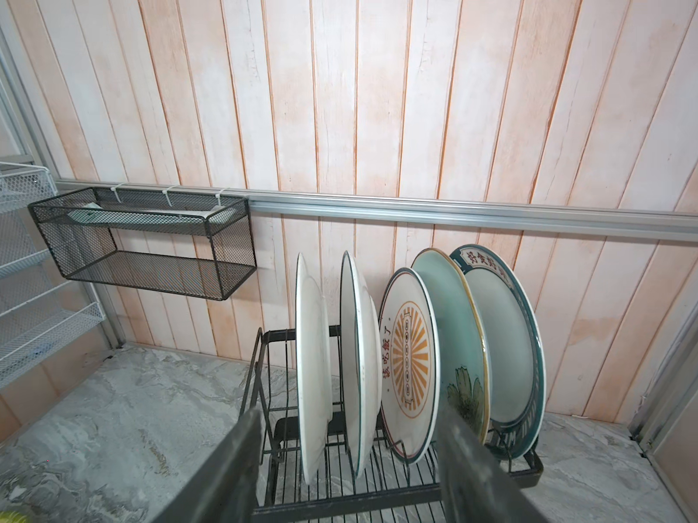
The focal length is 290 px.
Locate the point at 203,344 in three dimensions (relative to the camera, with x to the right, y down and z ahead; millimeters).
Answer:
(-365, 196, 735)

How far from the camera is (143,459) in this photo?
0.506 meters

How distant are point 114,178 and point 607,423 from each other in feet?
3.511

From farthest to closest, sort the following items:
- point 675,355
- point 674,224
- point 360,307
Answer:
1. point 675,355
2. point 674,224
3. point 360,307

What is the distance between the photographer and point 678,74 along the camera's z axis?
36.3 centimetres

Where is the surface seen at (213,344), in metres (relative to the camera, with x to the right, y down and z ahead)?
(-0.334, 0.191, 0.726)

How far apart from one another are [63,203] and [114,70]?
0.236 meters

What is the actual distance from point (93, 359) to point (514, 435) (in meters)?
0.889

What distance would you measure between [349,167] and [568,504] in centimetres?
59.9

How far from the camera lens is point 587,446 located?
1.717 feet

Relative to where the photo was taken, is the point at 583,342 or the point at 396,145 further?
the point at 583,342

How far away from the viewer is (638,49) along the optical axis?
0.363m

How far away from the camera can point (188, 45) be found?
1.546 ft

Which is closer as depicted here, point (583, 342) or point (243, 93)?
point (243, 93)

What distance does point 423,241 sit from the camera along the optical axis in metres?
0.525

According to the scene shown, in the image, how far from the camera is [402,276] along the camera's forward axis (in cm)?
33.7

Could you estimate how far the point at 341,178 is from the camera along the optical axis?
1.674 feet
